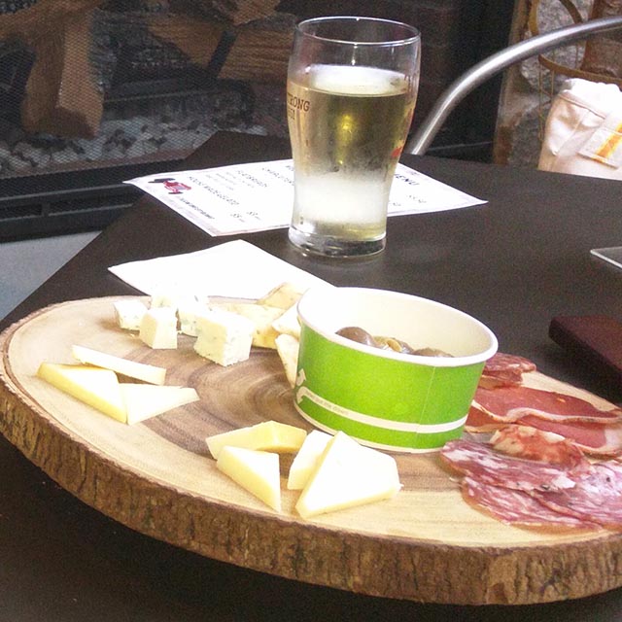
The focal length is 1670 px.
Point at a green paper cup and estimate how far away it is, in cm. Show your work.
Location: (383, 374)
Opposite edges: (299, 351), (476, 386)
Apparent size = √((476 − 299)² + (386 − 351)²) = 180 px
Real size ≈ 8.4 cm
Distance from the camera = focal length × real size ÷ apparent size = 1670 × 8.4 ÷ 180 = 77.9 cm
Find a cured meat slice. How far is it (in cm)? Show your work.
Location: (503, 467)
Opposite edges: (440, 451), (573, 485)
Apparent size = √((573 − 440)² + (485 − 451)²) = 137 px
Real size ≈ 6.2 cm
Distance from the camera = focal length × real size ÷ apparent size = 1670 × 6.2 ÷ 137 = 75.6 cm
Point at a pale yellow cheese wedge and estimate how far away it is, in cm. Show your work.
Location: (348, 478)
Opposite edges: (298, 498), (394, 460)
Apparent size = √((394 − 298)² + (498 − 460)²) = 103 px
Real size ≈ 4.4 cm
Distance from the camera = focal length × real size ÷ apparent size = 1670 × 4.4 ÷ 103 = 71.3 cm
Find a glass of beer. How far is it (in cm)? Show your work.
Location: (347, 127)
Opposite edges: (333, 256), (361, 18)
Apparent size = √((361 − 333)² + (256 − 18)²) = 240 px
Real size ≈ 14.9 cm
Distance from the camera = focal length × real size ÷ apparent size = 1670 × 14.9 ÷ 240 = 103.7 cm
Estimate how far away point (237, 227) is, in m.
1.11
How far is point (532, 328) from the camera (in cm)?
97.7
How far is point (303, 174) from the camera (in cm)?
106.0
